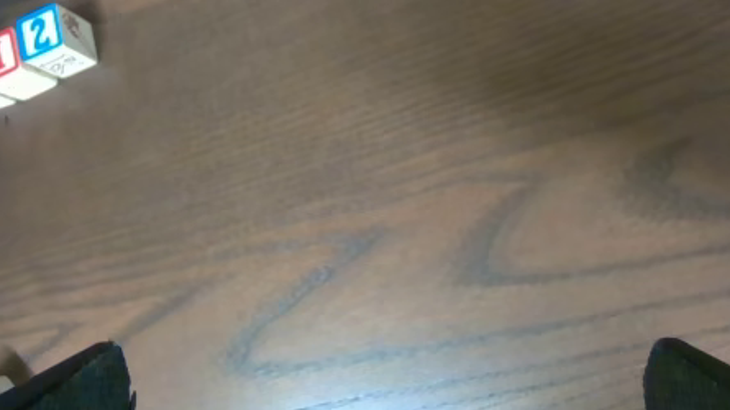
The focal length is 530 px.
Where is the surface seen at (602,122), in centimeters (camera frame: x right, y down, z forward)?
(12.0, -4.2, 26.4)

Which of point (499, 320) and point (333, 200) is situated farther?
point (333, 200)

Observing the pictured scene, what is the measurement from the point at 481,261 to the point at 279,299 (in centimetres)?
11.1

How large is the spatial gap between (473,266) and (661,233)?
0.092 meters

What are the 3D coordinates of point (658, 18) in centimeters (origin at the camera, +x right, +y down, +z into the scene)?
(15.0, -9.5, 26.3)

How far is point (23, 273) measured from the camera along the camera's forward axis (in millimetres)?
335

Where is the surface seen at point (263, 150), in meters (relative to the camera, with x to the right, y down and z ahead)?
(-0.058, -0.032, 0.306)

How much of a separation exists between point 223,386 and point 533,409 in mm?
163

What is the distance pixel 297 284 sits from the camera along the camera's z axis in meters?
0.292

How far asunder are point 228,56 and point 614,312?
0.254 metres

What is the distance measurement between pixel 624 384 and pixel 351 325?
135mm

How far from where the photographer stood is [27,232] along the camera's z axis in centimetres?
33.8

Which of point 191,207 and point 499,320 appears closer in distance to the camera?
point 499,320

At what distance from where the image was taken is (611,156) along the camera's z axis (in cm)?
26.1

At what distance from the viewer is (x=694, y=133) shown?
0.830 feet

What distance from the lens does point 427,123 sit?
28.5 cm

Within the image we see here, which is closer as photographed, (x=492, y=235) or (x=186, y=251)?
(x=492, y=235)

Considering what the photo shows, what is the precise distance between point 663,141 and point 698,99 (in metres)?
0.027

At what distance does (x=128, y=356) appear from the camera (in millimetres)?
312

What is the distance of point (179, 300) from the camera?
1.011 feet

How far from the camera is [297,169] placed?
0.300 m
